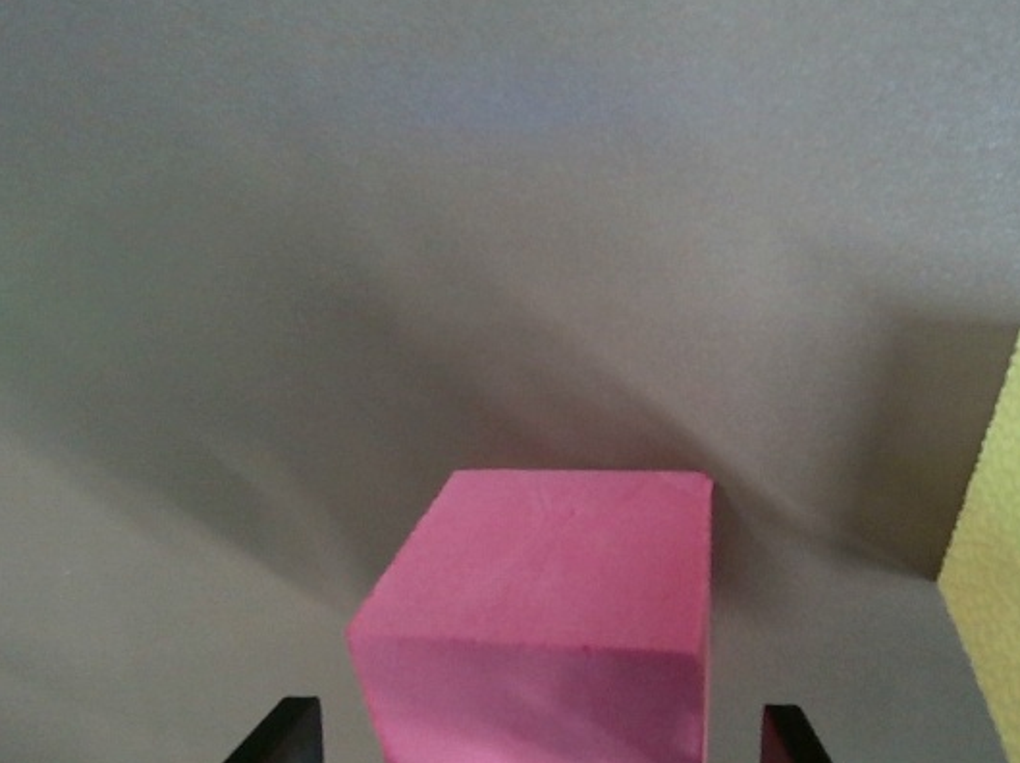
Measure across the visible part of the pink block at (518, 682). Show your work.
True size ~ 5.8 cm
Opposite edges: (360, 678), (707, 687)
Apparent size = sqrt((707 - 360)**2 + (687 - 678)**2) = 347 px
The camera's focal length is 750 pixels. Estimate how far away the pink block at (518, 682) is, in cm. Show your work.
Distance = focal length * true size / apparent size = 750 * 5.8 / 347 = 12.5 cm
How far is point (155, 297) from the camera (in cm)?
16.8
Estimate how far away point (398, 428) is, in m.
0.172
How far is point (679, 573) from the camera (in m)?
0.131
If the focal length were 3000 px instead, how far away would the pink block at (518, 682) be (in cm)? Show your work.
Distance = focal length * true size / apparent size = 3000 * 5.8 / 347 = 50.1 cm
